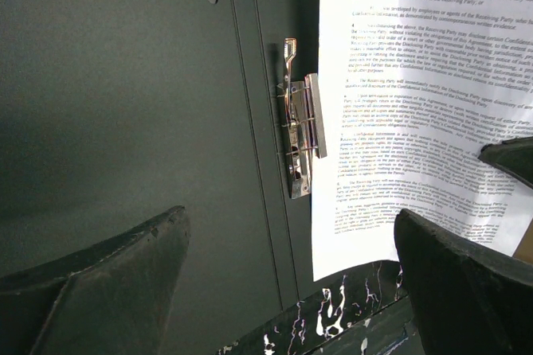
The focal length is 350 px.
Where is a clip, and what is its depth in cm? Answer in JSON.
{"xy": [303, 137], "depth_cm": 28.7}
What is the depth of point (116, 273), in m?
0.09
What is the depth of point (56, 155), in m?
0.20
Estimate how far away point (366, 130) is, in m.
0.30
